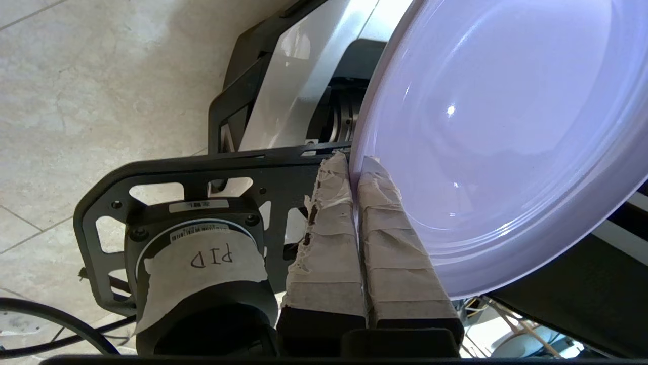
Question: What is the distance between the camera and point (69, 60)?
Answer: About 62.2 centimetres from the camera.

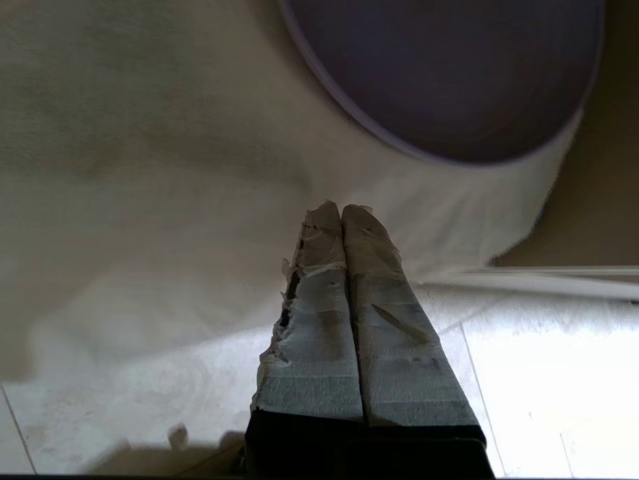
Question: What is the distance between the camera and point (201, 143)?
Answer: About 19.4 centimetres from the camera.

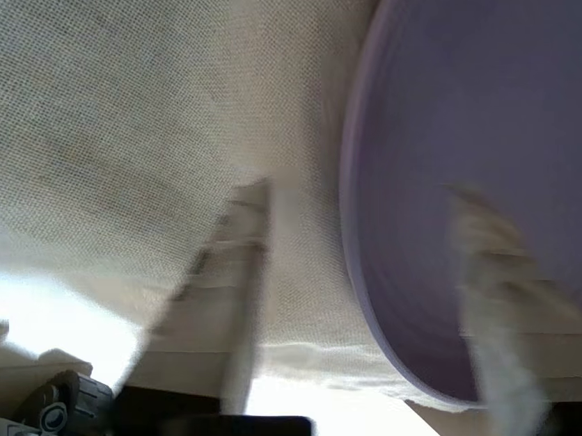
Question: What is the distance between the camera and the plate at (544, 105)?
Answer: About 16.2 centimetres from the camera.

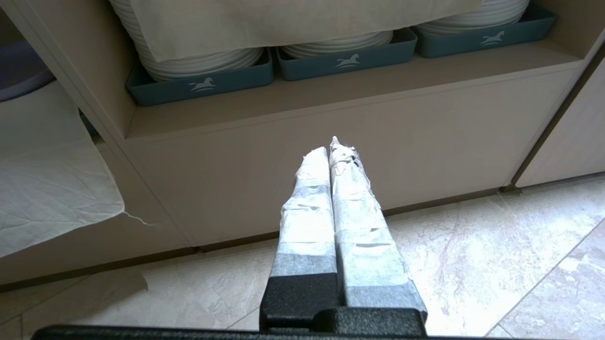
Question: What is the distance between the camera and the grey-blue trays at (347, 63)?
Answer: About 55.1 centimetres from the camera.

